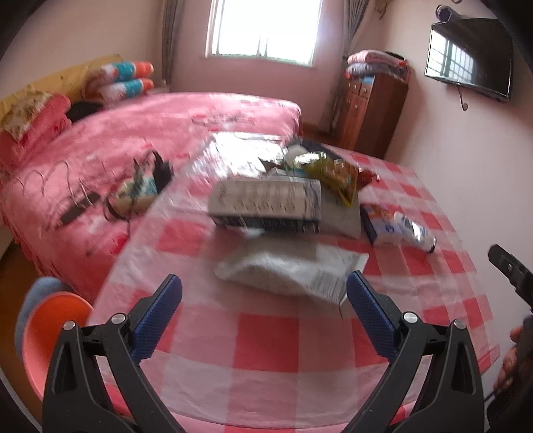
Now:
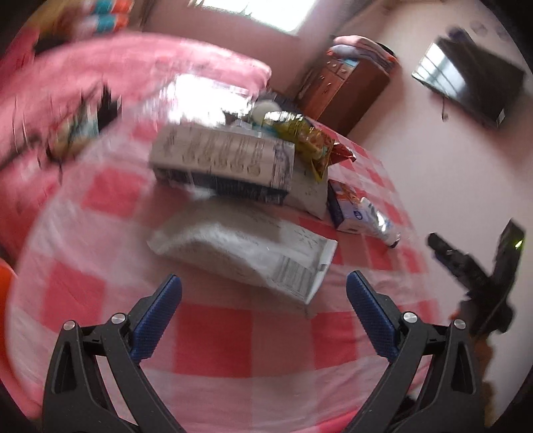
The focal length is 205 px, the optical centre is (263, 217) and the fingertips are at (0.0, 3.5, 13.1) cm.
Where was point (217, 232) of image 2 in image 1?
[267, 258]
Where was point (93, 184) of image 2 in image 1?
[163, 233]
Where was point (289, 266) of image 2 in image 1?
[324, 277]
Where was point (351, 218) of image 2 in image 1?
[384, 233]
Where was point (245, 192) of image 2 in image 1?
[287, 226]
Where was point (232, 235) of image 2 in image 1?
[278, 259]
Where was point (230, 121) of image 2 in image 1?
[268, 168]
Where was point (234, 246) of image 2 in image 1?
[280, 267]
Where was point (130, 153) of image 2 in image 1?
[189, 206]
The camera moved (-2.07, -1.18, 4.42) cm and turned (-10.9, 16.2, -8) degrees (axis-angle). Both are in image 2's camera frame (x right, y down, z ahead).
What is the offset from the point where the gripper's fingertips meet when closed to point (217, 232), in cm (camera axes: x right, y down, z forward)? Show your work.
Match in image 1: (267, 258)
Lens distortion: small
Corrected for the turn = (267, 258) rotated by (10.9, -16.2, 8) degrees = (205, 215)
Parallax in y = 215 - 232 = -17 px
Pixels from centre = 215 - 217 = -2 px
Depth = (focal length * move down - pixels from centre * move ahead) / parallax = (205 * (-1.18) - (-2) * 4.42) / (-17) = (-241.9 - (-8.84)) / (-17) = -233.06 / (-17) = 13.7 cm
Right of the camera = (x - centre x) * depth / focal length = (217 - 263) * 13.7 / 205 = -3.1 cm
Down from the camera = (y - centre y) * depth / focal length = (232 - 217) * 13.7 / 205 = 1.0 cm
From the fingertips = (right, down, depth) - fingertips = (-3.1, 1.0, 13.7) - (0.0, 3.5, 13.1) = (-3.1, -2.5, 0.6) cm
Between the fingers? no
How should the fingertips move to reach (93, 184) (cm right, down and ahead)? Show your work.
Match in image 1: (163, 233)
Lens distortion: too large to triangulate
Estimated depth ≈ 14.3 cm
Right of the camera ≈ -16.2 cm
Down from the camera ≈ -3.1 cm
From the fingertips = (right, down, depth) - fingertips = (-16.2, -3.1, 14.3) - (0.0, 3.5, 13.1) = (-16.2, -6.6, 1.2) cm
Between the fingers? no
